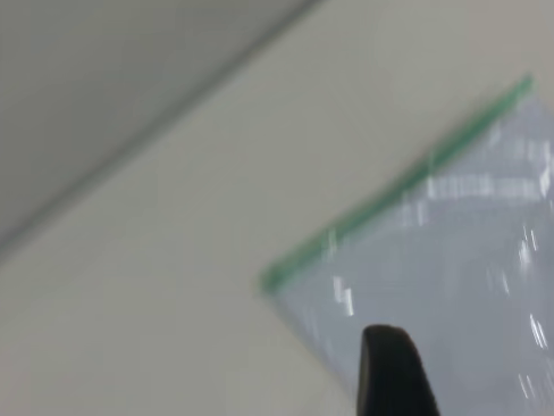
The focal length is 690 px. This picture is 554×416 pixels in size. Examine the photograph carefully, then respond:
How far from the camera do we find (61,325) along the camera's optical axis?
61.7 centimetres

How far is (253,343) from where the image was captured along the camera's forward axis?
0.60m

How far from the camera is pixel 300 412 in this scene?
0.58m

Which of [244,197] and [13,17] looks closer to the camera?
[13,17]

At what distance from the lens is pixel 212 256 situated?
0.63m

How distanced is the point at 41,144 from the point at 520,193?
421 mm

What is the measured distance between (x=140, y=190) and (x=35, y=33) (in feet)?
0.72

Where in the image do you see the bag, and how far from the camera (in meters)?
(476,242), 0.628 meters

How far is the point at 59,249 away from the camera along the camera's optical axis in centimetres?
64.5

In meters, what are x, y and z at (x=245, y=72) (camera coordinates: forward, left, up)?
(0.689, 0.031, 0.134)

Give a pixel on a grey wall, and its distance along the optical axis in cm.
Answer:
(56, 48), 49.1 cm

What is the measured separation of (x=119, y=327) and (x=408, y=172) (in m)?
0.29

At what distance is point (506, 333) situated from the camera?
589 millimetres

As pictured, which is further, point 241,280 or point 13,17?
point 241,280

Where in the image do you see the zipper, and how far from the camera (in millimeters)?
[396,185], 627 millimeters

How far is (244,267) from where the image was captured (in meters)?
0.63

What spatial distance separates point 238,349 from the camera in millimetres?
601

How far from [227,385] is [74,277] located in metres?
0.55

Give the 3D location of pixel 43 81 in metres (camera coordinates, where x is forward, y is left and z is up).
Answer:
(0.509, 0.171, 0.093)
